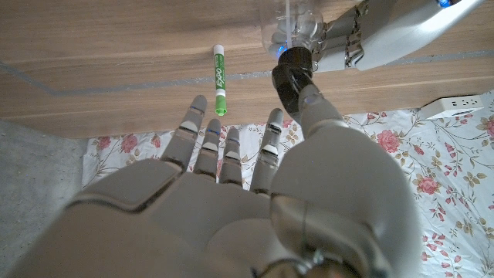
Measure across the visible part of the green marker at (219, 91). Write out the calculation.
Actual span ≈ 12.2 cm
Opposite edges: (219, 45), (220, 116)
Apparent span = √((220 − 219)² + (116 − 45)²) = 71 px
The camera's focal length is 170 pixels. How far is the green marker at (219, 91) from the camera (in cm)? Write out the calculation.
Distance = focal length × actual span / apparent span = 170 × 12.2 / 71 = 29.2 cm
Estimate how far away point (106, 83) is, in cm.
36.3
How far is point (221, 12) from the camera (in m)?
0.250
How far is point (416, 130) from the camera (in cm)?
63.8
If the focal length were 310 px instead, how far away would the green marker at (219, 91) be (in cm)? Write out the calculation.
Distance = focal length × actual span / apparent span = 310 × 12.2 / 71 = 53.3 cm
